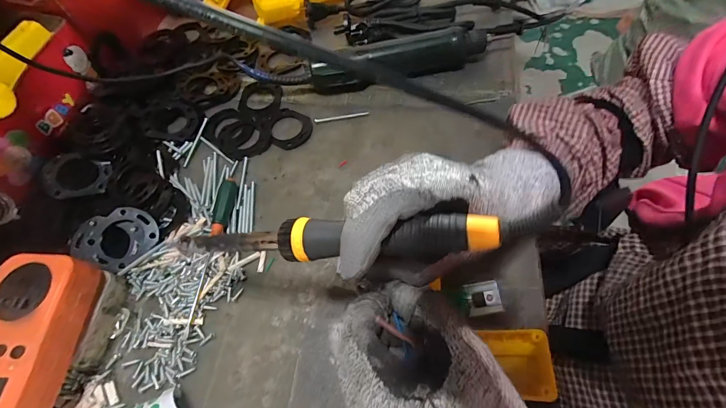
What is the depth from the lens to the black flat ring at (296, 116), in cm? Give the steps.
Edges: (271, 126), (313, 126)
Physical size across the line of sight ≈ 4.8 cm
Size in the image = 313 − 271 = 42 px
Focal length ≈ 340 px
Distance from the camera = focal length × physical size ÷ size in the image = 340 × 4.8 ÷ 42 = 38.9 cm
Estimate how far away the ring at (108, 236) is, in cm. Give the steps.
Edges: (78, 258), (144, 211)
Physical size across the line of sight ≈ 7.4 cm
Size in the image = √((144 − 78)² + (258 − 211)²) = 81 px
Distance from the camera = focal length × physical size ÷ size in the image = 340 × 7.4 ÷ 81 = 31.1 cm
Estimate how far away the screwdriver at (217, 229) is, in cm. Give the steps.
Edges: (232, 178), (186, 336)
Physical size across the line of sight ≈ 15.5 cm
Size in the image = √((232 − 186)² + (336 − 178)²) = 165 px
Distance from the camera = focal length × physical size ÷ size in the image = 340 × 15.5 ÷ 165 = 31.9 cm
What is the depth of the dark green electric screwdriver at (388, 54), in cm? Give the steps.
Edges: (258, 80), (496, 39)
Physical size across the line of sight ≈ 29.1 cm
Size in the image = √((496 − 258)² + (80 − 39)²) = 242 px
Distance from the camera = focal length × physical size ÷ size in the image = 340 × 29.1 ÷ 242 = 40.9 cm
